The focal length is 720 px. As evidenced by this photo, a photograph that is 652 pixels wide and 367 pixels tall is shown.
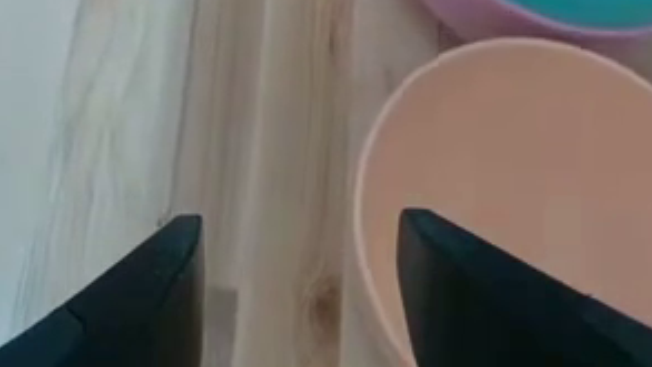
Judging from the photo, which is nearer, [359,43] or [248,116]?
[248,116]

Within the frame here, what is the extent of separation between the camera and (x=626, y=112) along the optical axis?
0.297 meters

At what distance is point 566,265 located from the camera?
33.0 centimetres

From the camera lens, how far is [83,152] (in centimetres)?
29.8

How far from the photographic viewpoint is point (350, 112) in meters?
0.337

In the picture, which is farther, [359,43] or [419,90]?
[359,43]

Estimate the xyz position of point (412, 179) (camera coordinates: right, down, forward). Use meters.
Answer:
(0.036, -0.002, 0.316)

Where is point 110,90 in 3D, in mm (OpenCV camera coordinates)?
(-96, -41, 310)

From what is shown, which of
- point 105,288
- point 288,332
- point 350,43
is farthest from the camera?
point 350,43

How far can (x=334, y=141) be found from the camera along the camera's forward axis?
0.331 meters

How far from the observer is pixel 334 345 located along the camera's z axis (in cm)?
30.2

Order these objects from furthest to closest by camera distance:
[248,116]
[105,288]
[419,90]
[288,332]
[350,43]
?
1. [350,43]
2. [248,116]
3. [288,332]
4. [419,90]
5. [105,288]

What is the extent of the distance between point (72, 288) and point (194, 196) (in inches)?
2.46

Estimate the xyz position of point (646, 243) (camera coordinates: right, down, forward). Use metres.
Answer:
(0.123, 0.023, 0.302)

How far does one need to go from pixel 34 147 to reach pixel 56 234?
39 millimetres

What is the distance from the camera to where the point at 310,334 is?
301 millimetres

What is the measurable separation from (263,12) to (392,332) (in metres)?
0.172

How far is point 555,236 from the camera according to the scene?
1.103 ft

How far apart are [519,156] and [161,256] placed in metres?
0.266

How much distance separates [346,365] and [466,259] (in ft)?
0.724

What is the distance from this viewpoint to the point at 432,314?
0.095 meters

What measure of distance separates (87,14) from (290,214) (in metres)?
0.131

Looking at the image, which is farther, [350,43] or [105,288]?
[350,43]
